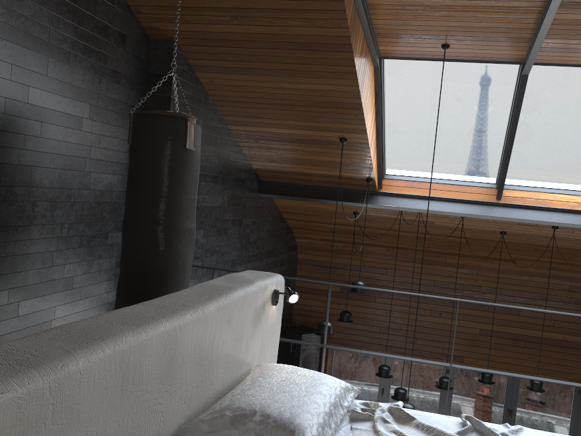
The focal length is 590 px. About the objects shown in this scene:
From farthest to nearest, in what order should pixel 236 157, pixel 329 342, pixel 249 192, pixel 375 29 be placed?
pixel 329 342
pixel 249 192
pixel 236 157
pixel 375 29

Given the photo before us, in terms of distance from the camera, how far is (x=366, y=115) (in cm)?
522

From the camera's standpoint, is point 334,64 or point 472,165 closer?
point 334,64

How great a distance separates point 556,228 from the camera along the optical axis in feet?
21.8

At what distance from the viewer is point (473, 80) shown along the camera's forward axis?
550cm

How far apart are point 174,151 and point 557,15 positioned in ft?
9.46

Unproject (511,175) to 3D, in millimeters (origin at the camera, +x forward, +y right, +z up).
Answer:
(6304, 2391, 463)

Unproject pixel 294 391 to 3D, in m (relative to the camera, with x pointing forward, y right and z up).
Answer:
(2.25, 0.02, -0.67)

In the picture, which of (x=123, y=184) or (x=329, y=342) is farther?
(x=329, y=342)

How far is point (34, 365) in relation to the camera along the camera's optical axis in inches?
52.2

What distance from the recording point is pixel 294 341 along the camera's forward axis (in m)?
4.46

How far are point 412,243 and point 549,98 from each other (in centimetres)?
318

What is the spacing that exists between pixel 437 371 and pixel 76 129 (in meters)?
7.09

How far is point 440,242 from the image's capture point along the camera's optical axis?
7.89 metres

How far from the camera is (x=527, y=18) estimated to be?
428 cm

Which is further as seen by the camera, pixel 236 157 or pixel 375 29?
pixel 236 157

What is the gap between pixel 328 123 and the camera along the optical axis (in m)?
5.36

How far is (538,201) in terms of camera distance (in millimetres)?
6241

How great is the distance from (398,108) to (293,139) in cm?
114

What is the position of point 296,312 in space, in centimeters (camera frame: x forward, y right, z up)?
(918, 9, -147)

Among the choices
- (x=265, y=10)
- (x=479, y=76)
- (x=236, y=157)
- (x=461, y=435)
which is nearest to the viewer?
(x=461, y=435)

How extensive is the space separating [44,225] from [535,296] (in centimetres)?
691

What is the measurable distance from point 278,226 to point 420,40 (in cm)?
359
